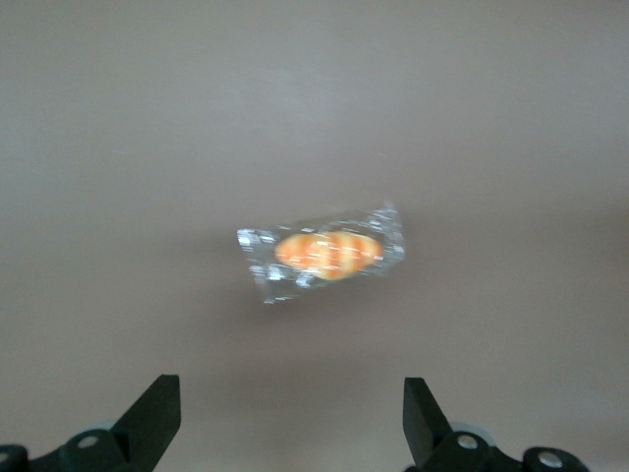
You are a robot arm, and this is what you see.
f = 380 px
Operator: Tell me the distance from the camera to the spot at pixel [8, 263]. In cm, please.
Robot: 50.6 centimetres
Operator: Estimate the distance from the camera to the spot at pixel [371, 376]. In cm, please.
Robot: 56.6 centimetres
Operator: Range to the spot at pixel [531, 229]? In cm, please.
Robot: 52.9 centimetres
Operator: Please give distance of the spot at pixel [474, 45] from the spot at pixel [371, 376]. In cm, please.
Robot: 46.8 centimetres
Operator: Can you tell how far the spot at pixel [518, 51] is from the camera? In cm, please.
Robot: 47.6 centimetres
Operator: Please tell me the depth of the spot at pixel [474, 45] as seen from the camera. In cm, please.
Robot: 47.2 centimetres
Operator: Tell me the distance from the viewpoint to the spot at pixel [421, 182]. In cm, please.
Robot: 50.7 centimetres
Operator: Now find how far the spot at pixel [518, 51] is from the spot at pixel [531, 229]. In cm, please.
Robot: 23.3 centimetres
